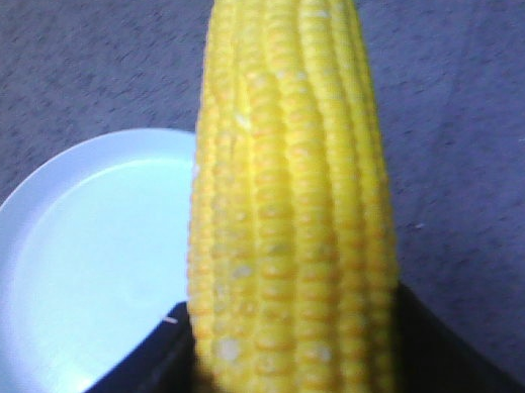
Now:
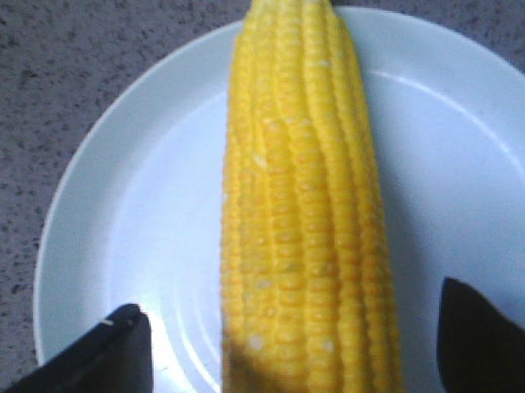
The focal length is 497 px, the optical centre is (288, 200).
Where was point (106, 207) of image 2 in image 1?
[5, 261]
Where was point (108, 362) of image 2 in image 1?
on the gripper
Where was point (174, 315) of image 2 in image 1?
[53, 324]
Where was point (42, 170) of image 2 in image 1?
out of view
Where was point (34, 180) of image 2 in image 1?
out of view
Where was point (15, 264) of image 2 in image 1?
out of view
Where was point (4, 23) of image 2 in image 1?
out of view
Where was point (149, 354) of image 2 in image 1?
on the gripper
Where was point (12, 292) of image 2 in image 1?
out of view
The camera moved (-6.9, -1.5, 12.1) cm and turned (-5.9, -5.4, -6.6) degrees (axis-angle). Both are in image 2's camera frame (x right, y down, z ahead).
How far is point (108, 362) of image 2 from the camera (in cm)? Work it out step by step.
In image 1: it moves with the camera, so can't triangulate
Estimated depth ≈ 9.3 cm
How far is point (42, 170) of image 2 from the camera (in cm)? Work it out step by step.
In image 1: out of view, so can't triangulate
Estimated depth ≈ 20.4 cm
